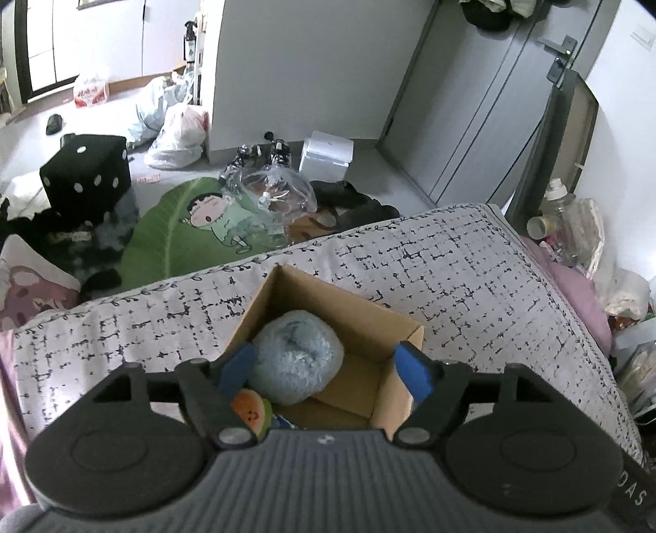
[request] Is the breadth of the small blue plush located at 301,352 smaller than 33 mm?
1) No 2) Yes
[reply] 1)
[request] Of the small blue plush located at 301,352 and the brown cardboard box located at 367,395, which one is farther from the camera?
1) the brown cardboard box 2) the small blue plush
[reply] 1)
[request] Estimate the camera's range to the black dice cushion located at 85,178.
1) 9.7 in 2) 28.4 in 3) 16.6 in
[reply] 2)
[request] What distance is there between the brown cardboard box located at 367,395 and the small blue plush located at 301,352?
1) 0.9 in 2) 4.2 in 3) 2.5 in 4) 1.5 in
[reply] 2)
